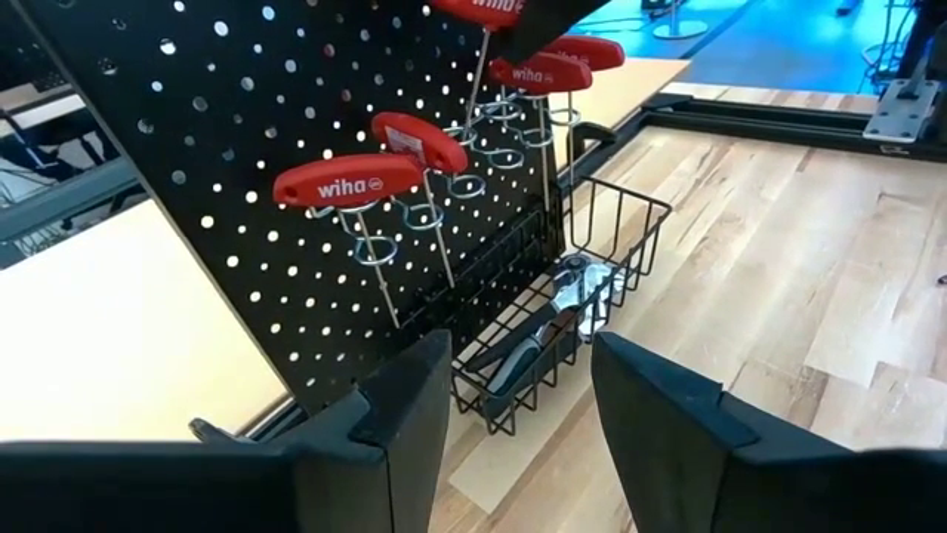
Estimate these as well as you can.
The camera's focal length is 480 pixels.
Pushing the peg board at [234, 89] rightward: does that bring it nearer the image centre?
yes

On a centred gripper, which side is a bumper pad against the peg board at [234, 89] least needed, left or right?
right

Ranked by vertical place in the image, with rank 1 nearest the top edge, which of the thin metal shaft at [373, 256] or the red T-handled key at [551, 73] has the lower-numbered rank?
the red T-handled key

